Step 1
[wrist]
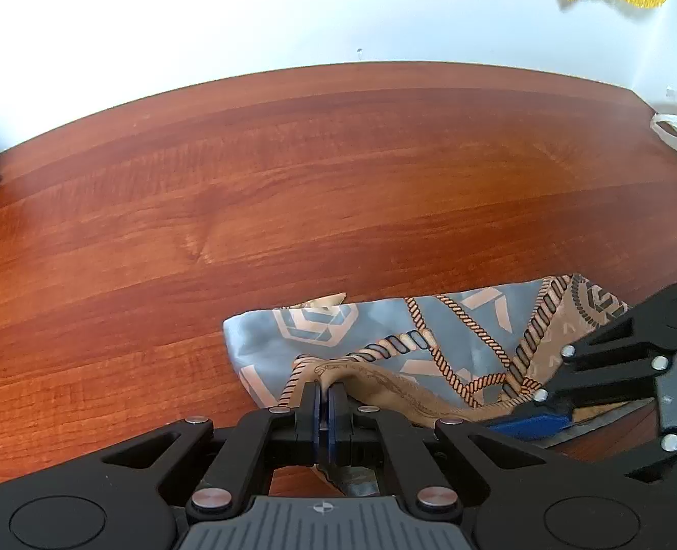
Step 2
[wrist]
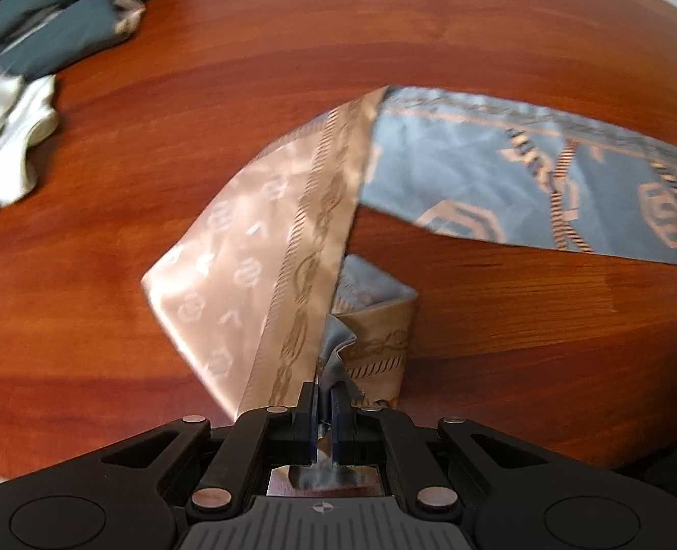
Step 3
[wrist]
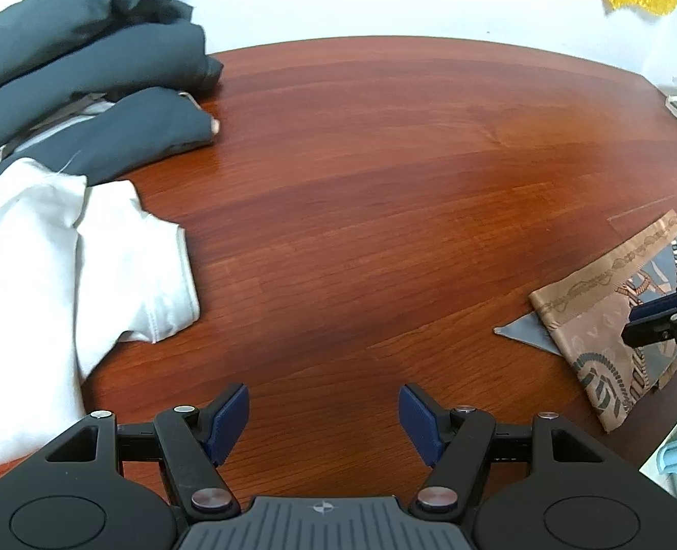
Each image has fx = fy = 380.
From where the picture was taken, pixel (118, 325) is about twenty-one centimetres away.
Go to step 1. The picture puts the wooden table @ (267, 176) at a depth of thirty-seven centimetres.
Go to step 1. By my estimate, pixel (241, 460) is seven centimetres from the camera.
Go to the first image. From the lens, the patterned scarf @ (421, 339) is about twenty-seven centimetres away.
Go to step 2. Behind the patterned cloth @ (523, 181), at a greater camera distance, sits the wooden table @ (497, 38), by six centimetres.
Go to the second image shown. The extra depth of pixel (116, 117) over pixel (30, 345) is seven centimetres.
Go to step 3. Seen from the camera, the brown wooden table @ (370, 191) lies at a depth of thirty-five centimetres.
